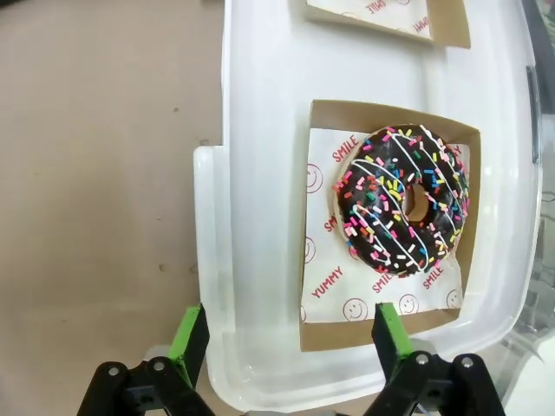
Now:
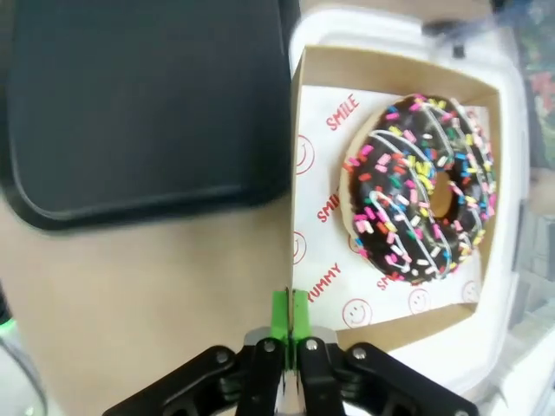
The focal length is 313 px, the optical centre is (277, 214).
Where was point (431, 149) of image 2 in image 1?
moved
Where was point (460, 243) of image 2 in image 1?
moved
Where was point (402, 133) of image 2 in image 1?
moved
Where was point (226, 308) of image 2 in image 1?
[83, 86]
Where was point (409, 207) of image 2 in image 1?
moved
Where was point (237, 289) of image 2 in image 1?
[102, 59]
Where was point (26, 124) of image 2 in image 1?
out of view
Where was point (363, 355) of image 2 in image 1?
on the gripper
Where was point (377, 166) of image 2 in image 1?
moved
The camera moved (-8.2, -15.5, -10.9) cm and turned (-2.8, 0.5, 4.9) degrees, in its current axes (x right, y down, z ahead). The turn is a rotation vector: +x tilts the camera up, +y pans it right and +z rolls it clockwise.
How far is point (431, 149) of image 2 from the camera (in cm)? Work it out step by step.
Same point in image 1: it moved, so can't triangulate
Depth ≈ 12.1 cm
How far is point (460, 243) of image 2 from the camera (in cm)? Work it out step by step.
Same point in image 1: it moved, so can't triangulate
Depth ≈ 13.2 cm
